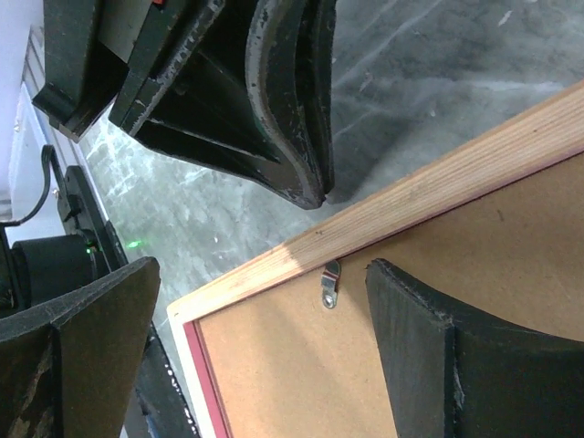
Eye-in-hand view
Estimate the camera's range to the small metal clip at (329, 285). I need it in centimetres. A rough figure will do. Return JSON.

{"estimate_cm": 17}

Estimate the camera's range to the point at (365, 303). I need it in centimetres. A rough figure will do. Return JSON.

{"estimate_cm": 16}

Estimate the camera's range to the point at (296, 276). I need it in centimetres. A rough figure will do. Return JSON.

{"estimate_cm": 18}

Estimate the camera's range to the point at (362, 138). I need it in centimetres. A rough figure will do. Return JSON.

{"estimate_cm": 17}

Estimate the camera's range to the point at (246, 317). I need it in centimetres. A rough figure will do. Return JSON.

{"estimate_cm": 21}

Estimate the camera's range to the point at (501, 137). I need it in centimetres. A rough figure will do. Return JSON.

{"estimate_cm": 11}

